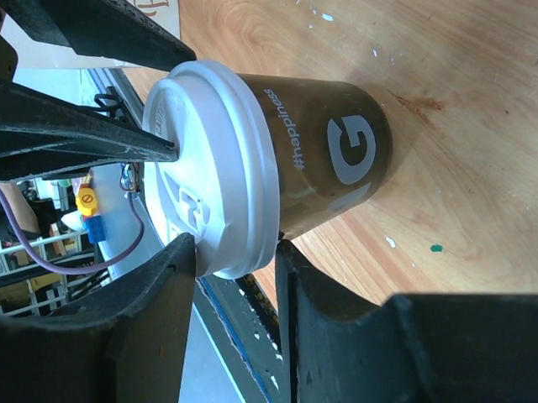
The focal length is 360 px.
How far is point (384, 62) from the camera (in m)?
0.172
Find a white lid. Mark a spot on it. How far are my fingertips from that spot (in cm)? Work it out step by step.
Where the fingertips would meet: pixel (235, 243), depth ~ 14.9 cm
White lid: pixel (210, 191), depth ~ 11.9 cm
Forward = object depth - fingertip depth = 11.9 - 14.9 = -3.0 cm
Right of the fingertips ~ -0.7 cm
Down from the fingertips ~ -2.1 cm
Distance = sqrt(forward**2 + right**2 + down**2) = sqrt((-3.0)**2 + (-0.7)**2 + (-2.1)**2) = 3.7 cm
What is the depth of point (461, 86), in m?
0.145
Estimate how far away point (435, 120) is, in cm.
15.7
